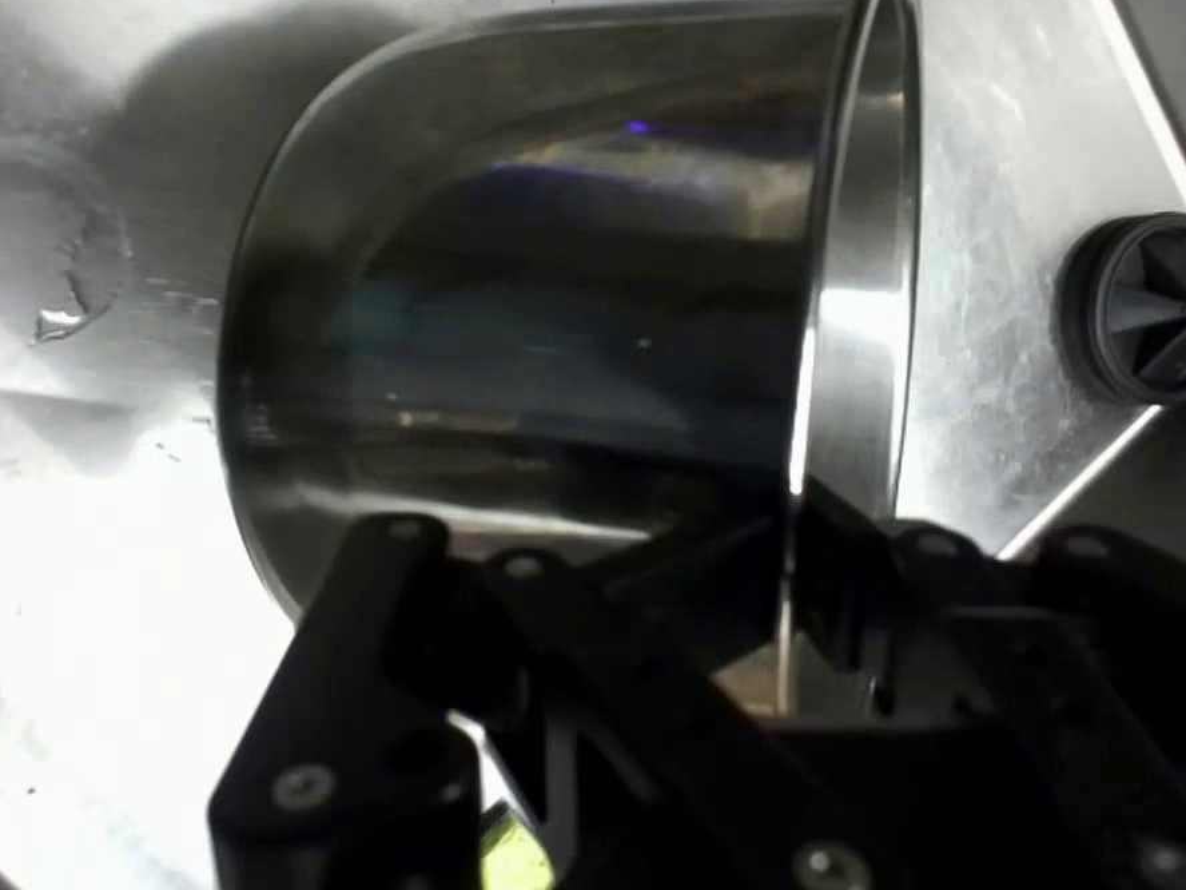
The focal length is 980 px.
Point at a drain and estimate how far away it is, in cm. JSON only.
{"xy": [1157, 309], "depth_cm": 41.6}
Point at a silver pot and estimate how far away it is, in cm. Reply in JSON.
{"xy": [548, 289], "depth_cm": 14.8}
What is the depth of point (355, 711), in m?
0.096
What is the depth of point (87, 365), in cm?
29.6
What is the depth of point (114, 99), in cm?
29.2
